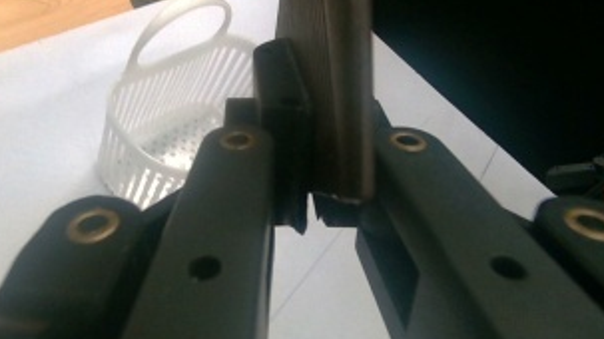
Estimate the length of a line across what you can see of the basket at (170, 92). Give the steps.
Physical size ≈ 14.7 cm
Opposite edges: (106, 183), (231, 17)
Size in the image = sqrt((231 - 106)^2 + (183 - 17)^2) = 208 px
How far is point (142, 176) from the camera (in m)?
0.269
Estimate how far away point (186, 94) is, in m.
0.368
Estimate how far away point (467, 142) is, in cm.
55.4
